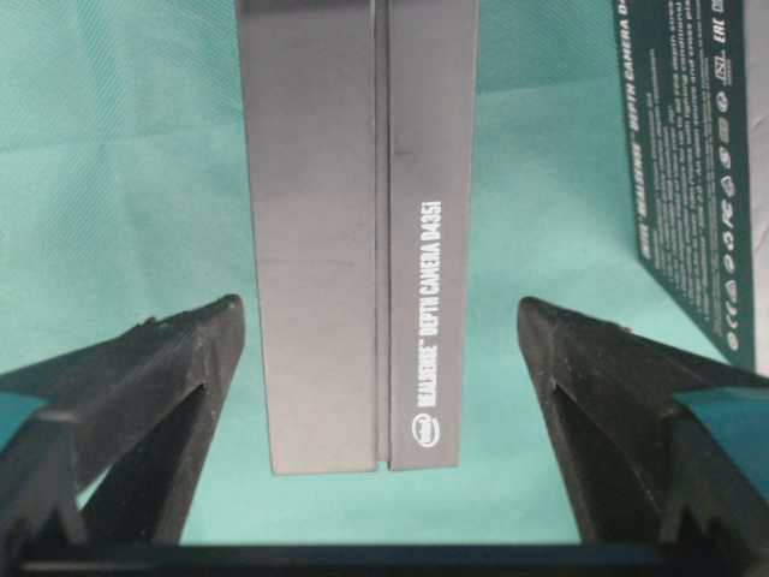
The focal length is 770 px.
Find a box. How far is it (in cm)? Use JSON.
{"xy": [358, 87], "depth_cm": 17.6}
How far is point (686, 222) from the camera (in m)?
0.25
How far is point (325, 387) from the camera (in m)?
0.21
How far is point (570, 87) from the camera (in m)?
0.27
